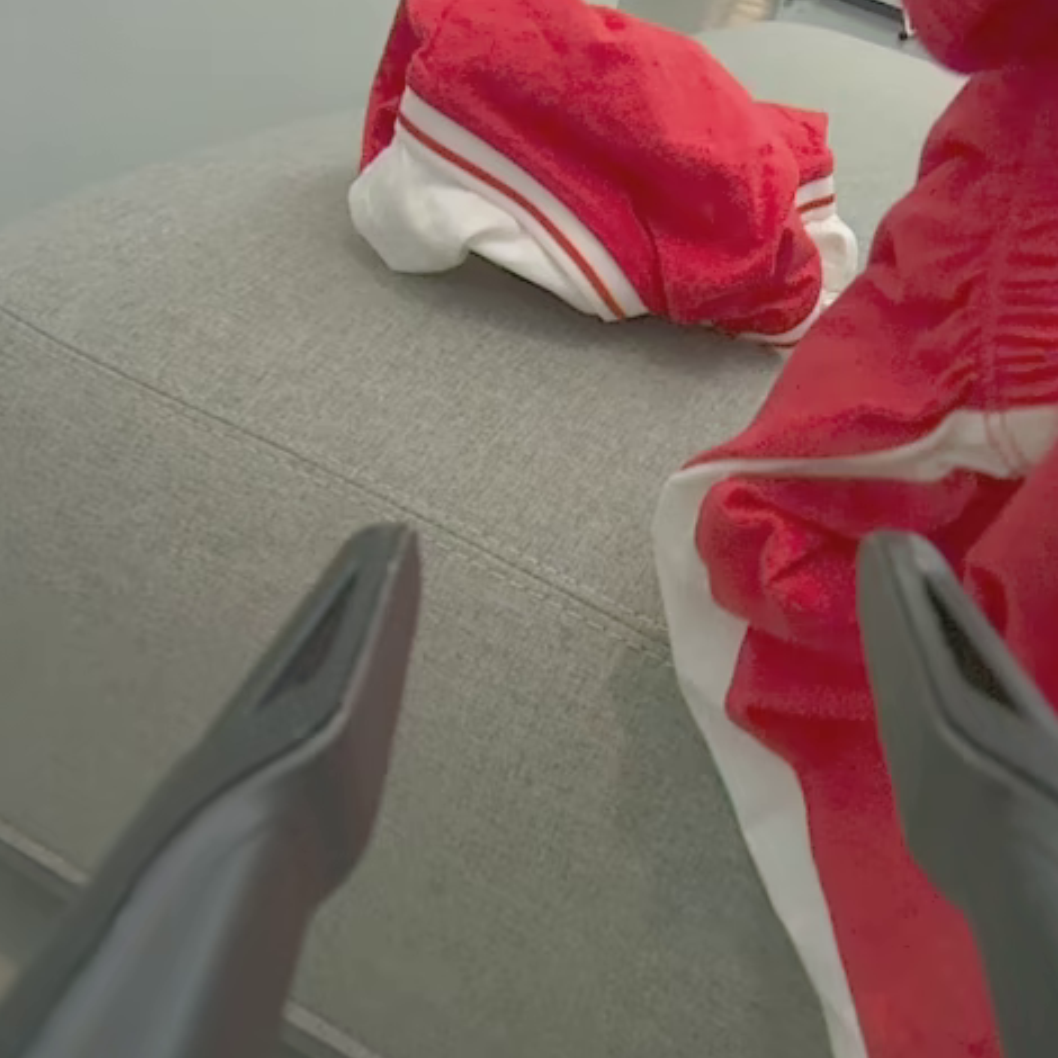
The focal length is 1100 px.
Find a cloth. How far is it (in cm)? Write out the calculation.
Location: (577, 160)
Opposite edges: (583, 309), (650, 22)
Apparent size = √((650 − 583)² + (309 − 22)²) = 295 px
Actual size ≈ 9.3 cm
Distance = focal length × actual size ÷ apparent size = 1100 × 9.3 ÷ 295 = 34.7 cm
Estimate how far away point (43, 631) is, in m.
0.371
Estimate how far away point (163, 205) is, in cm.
41.5
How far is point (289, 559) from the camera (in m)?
0.336
